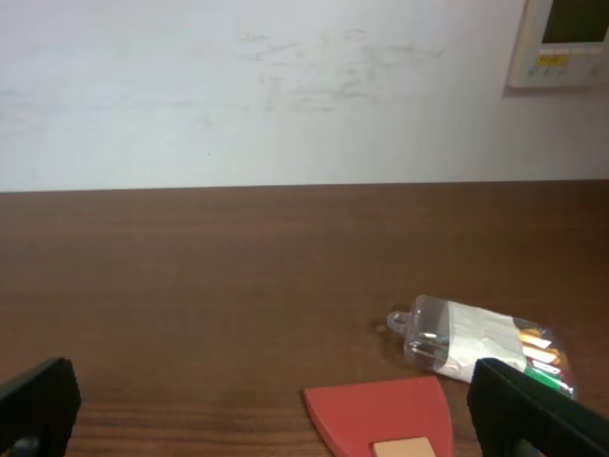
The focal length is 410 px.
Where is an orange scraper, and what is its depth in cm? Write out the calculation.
Location: (371, 417)
Endpoints: (317, 429), (449, 415)
Span in the image = sqrt((449 - 317)^2 + (429 - 415)^2) = 133 px
Actual span ≈ 8.9 cm
Depth = focal length * actual span / span in the image = 410 * 8.9 / 133 = 27.4 cm
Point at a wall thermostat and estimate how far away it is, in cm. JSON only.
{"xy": [574, 31], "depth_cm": 52.2}
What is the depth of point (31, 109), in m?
0.577
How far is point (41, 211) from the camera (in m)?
0.570
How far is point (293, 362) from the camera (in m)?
0.325
